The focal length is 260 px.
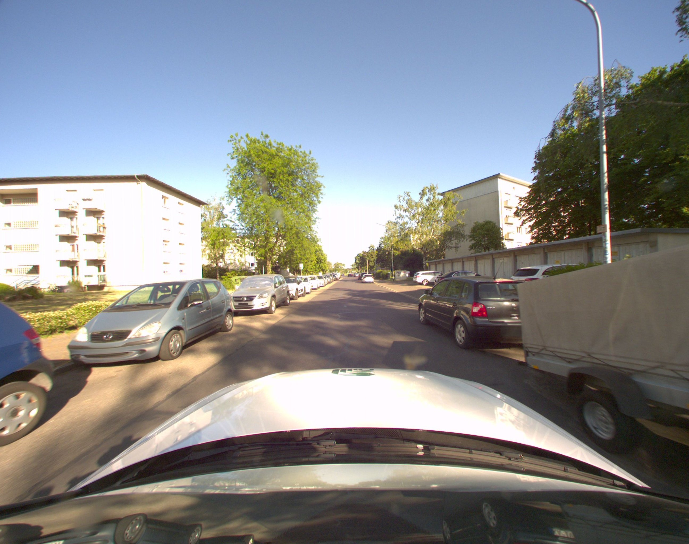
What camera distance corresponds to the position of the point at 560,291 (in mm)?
2892

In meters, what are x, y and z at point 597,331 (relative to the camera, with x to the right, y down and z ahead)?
(2.34, 0.57, 2.42)

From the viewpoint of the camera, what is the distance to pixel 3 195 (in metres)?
30.8

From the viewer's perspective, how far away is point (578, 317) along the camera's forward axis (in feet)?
8.73

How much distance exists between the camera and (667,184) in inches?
659

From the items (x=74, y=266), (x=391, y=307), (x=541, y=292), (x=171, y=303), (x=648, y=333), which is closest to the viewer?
(x=648, y=333)

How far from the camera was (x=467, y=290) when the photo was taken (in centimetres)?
533

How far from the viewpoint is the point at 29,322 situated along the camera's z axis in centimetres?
288

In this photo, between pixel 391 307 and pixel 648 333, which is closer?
pixel 648 333

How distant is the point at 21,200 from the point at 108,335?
44.8 meters

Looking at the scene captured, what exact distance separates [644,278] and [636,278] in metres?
0.07

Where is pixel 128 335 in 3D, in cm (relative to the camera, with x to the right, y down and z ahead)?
(-397, 115, 464)

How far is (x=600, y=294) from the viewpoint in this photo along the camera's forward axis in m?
2.42

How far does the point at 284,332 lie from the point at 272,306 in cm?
387

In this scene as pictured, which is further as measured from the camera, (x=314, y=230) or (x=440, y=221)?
(x=440, y=221)

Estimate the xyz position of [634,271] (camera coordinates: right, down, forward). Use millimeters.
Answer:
(2357, 9, 2129)

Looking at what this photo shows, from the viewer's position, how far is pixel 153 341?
4.66m

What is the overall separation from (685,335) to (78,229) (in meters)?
43.0

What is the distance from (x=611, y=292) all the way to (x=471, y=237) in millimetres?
38919

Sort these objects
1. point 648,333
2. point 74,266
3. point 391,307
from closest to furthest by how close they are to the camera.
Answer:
point 648,333 → point 391,307 → point 74,266

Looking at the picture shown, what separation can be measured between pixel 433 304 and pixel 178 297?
5.98 m

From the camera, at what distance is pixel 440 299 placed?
638 centimetres
